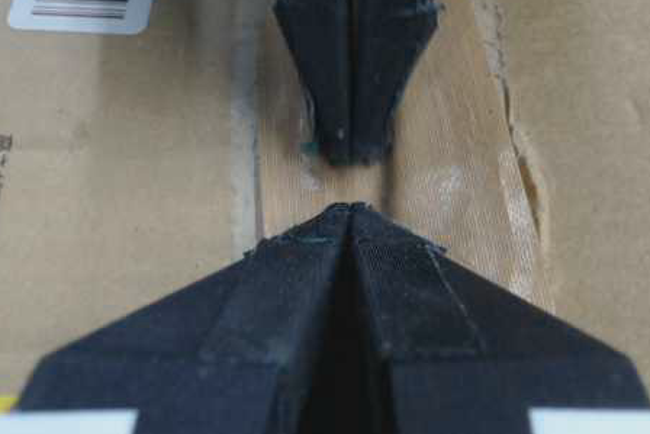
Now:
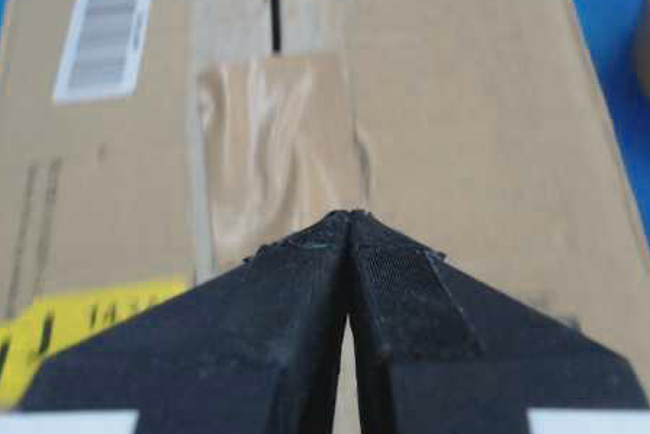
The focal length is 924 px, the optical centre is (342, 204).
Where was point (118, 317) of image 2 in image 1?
hidden
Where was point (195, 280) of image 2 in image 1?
hidden
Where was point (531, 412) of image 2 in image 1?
on the gripper
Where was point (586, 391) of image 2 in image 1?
on the gripper
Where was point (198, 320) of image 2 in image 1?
on the gripper
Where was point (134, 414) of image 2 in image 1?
on the gripper
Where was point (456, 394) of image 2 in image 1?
on the gripper
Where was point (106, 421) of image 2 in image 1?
on the gripper
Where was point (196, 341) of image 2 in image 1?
on the gripper
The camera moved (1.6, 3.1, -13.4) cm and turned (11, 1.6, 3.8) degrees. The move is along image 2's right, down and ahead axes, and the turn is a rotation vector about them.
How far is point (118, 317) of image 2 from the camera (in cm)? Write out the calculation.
In image 1: hidden, so can't triangulate
Depth ≈ 26.7 cm
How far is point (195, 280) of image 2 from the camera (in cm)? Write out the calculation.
In image 1: hidden, so can't triangulate
Depth ≈ 27.3 cm
